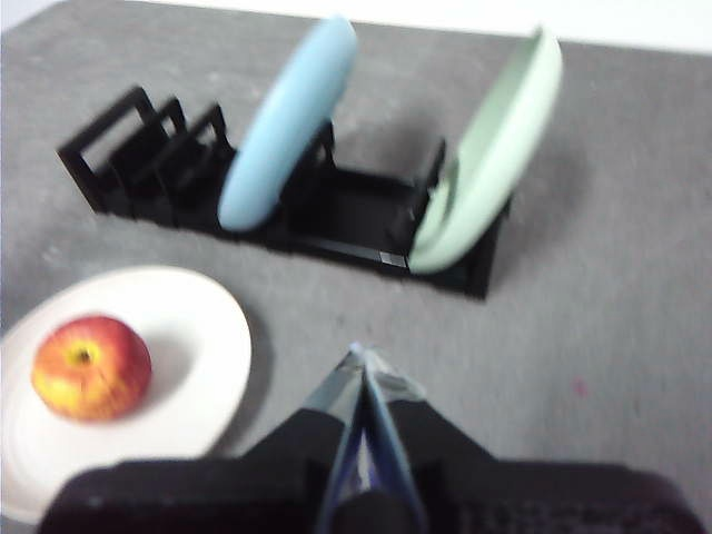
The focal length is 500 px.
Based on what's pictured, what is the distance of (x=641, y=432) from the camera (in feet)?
1.107

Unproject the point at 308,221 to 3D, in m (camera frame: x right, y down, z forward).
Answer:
(-0.053, -0.041, 0.472)

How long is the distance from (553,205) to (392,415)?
435mm

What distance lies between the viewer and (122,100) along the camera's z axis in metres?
0.511

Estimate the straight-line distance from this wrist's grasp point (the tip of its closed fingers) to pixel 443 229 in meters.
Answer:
0.199

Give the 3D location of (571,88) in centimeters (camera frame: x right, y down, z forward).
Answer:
(24.8, -21.3, 60.6)

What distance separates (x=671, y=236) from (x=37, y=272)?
1.900 ft

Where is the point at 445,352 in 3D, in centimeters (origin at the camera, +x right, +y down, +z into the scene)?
(6.3, 6.7, 38.9)

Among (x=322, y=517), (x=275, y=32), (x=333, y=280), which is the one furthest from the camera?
(x=275, y=32)

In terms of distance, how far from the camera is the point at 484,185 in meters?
0.301

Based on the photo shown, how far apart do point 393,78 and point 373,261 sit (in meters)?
0.332

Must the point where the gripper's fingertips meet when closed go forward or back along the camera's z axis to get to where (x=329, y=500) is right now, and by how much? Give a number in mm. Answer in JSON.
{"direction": "back", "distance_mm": 56}

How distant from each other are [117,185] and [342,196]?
0.724ft

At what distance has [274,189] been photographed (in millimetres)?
385

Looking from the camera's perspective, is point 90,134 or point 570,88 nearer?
point 90,134

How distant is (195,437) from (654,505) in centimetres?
33.5

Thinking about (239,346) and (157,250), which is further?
(157,250)

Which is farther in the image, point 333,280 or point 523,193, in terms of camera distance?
point 523,193

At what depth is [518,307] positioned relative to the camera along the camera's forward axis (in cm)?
41.0

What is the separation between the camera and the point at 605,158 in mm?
520

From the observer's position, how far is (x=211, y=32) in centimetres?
78.4

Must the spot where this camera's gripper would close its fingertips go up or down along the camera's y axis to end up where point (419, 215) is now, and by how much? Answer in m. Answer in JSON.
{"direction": "up", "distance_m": 0.068}

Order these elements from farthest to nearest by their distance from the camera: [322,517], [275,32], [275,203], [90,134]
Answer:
[275,32]
[90,134]
[275,203]
[322,517]

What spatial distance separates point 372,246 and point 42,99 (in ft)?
1.762

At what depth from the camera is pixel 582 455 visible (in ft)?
1.085

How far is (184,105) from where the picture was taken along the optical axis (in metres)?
0.647

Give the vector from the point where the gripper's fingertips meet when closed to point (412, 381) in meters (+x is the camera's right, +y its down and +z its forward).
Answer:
(0.035, 0.060, 0.240)
